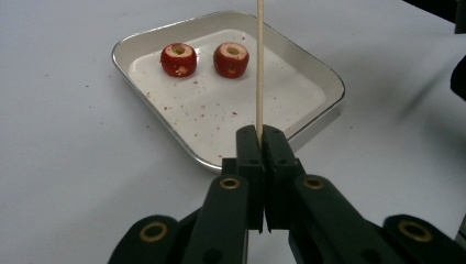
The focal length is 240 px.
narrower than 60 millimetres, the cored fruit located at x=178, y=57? Yes
